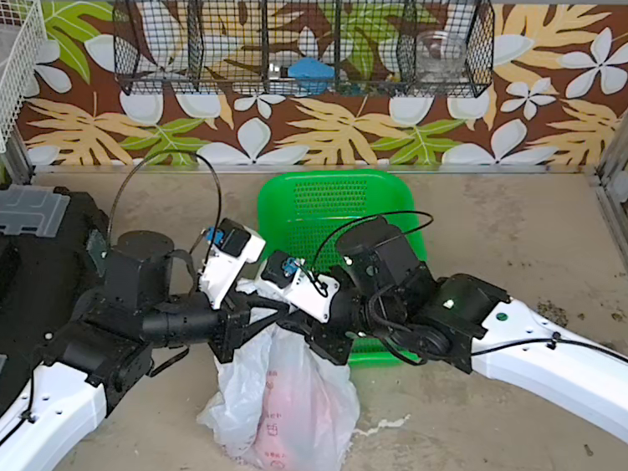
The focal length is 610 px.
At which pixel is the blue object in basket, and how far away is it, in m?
(312, 74), 0.966 m
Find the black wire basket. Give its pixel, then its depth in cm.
(245, 28), 99.9 cm
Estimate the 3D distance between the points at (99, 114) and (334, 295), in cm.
70.2
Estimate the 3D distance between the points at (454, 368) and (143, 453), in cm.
50.7
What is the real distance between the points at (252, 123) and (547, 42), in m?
0.543
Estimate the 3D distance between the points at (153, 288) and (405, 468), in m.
0.487
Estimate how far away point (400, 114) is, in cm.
117.3
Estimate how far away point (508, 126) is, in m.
1.195
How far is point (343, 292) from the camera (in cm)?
68.9
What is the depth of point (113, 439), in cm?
88.8
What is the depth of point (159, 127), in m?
1.197
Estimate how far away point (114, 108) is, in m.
1.167
